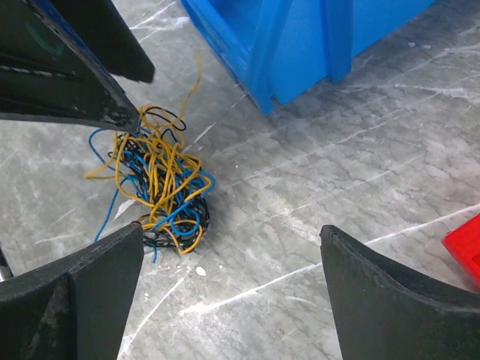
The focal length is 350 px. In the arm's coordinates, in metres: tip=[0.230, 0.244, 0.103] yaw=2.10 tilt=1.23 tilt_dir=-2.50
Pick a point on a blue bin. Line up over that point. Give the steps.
Blue bin: at (287, 43)
Spot straight below the gripper: (275, 262)
Gap right in the image ≈ 0.025 m
Gap up in the image ≈ 0.116 m
Image right, in the arm's axes = (cos(yaw), sin(yaw)) = (cos(2.10), sin(2.10)) = (-0.505, 0.863)
Image up, in the arm's axes = (-sin(yaw), cos(yaw)) = (-0.863, -0.505)
Move = gap right × image right + gap up × image up = 0.025 × (-0.505, 0.863) + 0.116 × (-0.863, -0.505) = (-0.113, -0.037) m
Goal = tip + move = (0.230, 0.244) + (-0.113, -0.037) = (0.117, 0.207) m
Length of the move = √((-0.113)² + (-0.037)²) = 0.119 m
Lined up before the move (within 0.02 m)? 0.119 ≥ 0.02, so no
